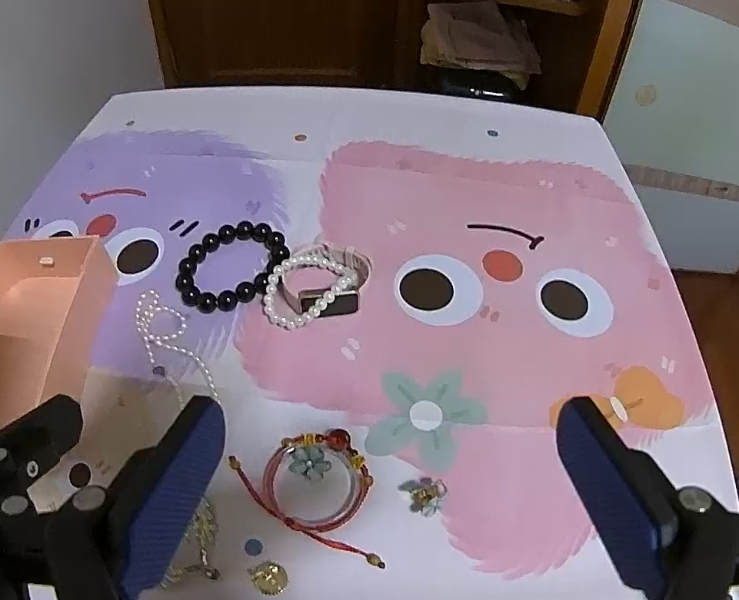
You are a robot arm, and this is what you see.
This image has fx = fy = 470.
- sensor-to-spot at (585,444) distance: 0.094m
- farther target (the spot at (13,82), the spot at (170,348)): The spot at (13,82)
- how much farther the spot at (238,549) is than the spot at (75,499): 0.163m
